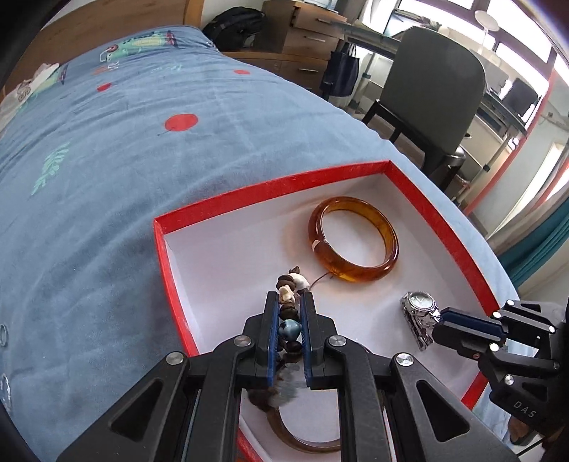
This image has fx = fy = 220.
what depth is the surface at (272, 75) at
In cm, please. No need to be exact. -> 44 centimeters, roughly.
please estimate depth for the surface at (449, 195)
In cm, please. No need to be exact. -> 103 centimeters from the camera.
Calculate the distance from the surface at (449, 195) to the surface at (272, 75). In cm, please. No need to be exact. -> Roughly 117 centimeters in a straight line.
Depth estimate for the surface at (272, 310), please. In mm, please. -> The surface at (272, 310) sits about 100 millimeters away.
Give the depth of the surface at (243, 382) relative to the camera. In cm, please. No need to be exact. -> Maybe 7 centimeters.
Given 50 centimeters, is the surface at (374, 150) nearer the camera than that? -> Yes.
